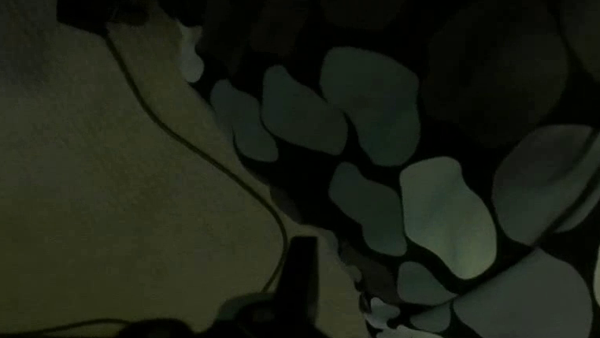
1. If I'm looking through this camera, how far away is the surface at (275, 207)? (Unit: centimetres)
The depth is 127.0 centimetres.
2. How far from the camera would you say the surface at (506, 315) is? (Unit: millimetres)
About 353 millimetres from the camera.
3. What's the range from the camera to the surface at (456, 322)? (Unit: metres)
It's about 0.382 metres away.
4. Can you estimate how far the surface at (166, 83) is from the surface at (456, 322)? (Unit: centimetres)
90.6 centimetres
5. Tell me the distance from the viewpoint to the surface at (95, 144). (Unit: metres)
It's about 1.226 metres away.
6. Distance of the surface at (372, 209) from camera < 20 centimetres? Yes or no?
no
